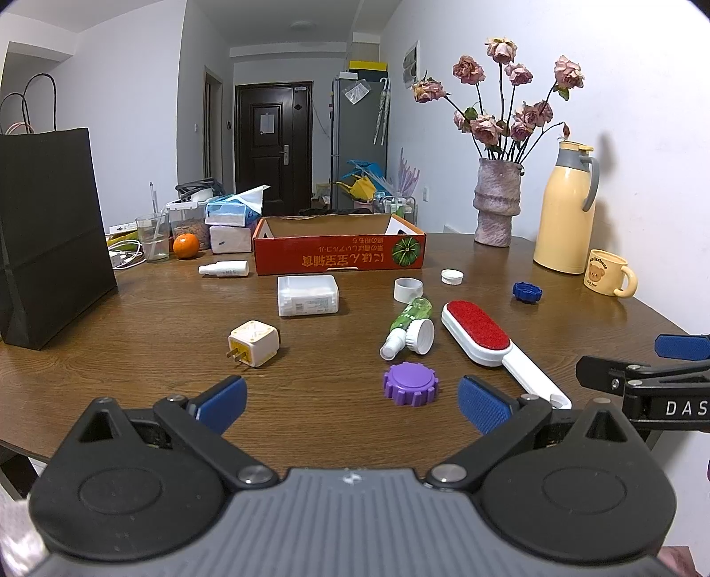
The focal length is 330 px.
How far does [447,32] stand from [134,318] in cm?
209.4

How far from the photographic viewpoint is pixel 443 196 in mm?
1860

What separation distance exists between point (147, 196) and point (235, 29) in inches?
97.94

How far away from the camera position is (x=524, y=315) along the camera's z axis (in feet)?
1.559

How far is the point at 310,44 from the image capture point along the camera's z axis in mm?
3707

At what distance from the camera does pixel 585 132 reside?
70.1cm

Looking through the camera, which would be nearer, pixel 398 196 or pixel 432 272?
pixel 432 272

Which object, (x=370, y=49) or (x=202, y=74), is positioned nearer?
(x=202, y=74)

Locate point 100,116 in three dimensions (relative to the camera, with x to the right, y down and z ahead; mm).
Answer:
(-2394, -1689, 2094)

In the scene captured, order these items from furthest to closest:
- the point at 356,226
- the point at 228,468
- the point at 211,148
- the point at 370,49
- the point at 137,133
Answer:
the point at 211,148, the point at 370,49, the point at 137,133, the point at 356,226, the point at 228,468

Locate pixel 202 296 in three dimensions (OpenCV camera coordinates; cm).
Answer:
(-25.2, 0.1, 51.4)

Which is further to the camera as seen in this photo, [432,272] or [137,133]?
[137,133]

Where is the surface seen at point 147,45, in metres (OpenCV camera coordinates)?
(-1.892, -2.288, 1.926)

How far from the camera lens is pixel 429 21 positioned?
1667mm

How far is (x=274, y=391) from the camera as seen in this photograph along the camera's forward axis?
1.032ft

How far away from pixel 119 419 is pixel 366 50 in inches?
168.85

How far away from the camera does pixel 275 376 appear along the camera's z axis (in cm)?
33.8

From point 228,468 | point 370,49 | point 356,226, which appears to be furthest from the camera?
point 370,49

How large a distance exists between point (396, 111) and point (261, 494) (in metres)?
3.192

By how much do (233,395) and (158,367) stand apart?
278mm

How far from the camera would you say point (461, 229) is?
5.429ft

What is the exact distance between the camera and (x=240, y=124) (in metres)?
4.304

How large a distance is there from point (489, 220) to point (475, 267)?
0.242 meters
